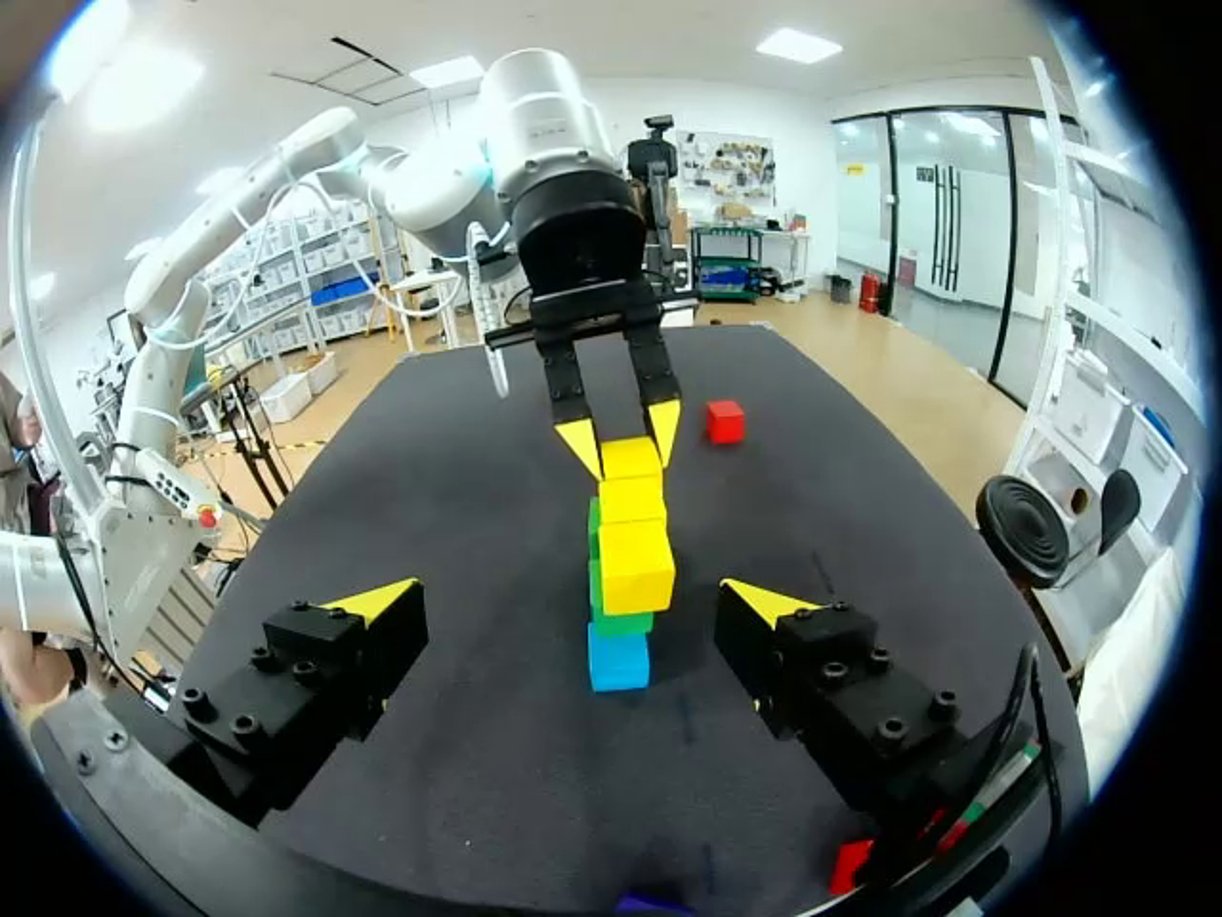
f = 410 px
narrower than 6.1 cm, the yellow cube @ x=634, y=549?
yes
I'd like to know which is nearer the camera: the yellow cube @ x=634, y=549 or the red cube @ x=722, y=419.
the yellow cube
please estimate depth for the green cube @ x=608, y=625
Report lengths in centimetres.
approx. 18.7 cm
